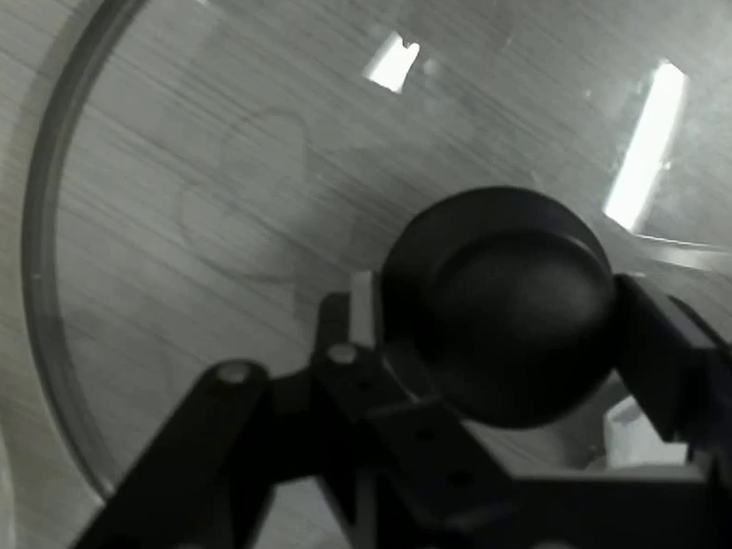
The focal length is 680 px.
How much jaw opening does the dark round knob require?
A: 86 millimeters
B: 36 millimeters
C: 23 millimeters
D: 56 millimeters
D
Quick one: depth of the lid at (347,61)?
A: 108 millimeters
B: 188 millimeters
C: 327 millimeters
B
